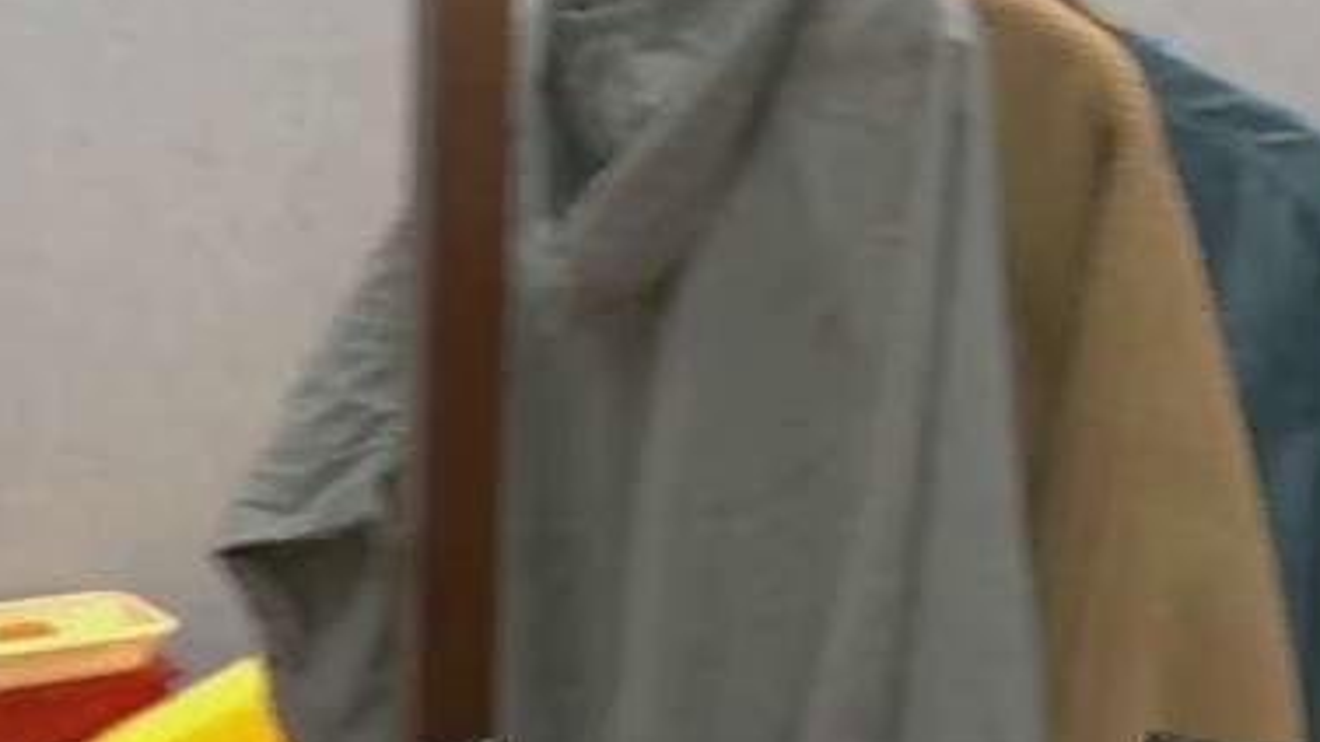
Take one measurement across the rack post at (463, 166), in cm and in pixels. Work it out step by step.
Real size ~ 3.7 cm
Opposite edges: (418, 166), (509, 168)
Size in the image = sqrt((509 - 418)**2 + (168 - 166)**2) = 91 px
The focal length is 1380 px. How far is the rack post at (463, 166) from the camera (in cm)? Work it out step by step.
Depth = focal length * real size / size in the image = 1380 * 3.7 / 91 = 56.1 cm
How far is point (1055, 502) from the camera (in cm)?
47.5
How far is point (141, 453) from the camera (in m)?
2.011
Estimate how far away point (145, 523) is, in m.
2.026
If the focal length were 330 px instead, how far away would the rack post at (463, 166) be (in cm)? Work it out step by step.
Depth = focal length * real size / size in the image = 330 * 3.7 / 91 = 13.4 cm
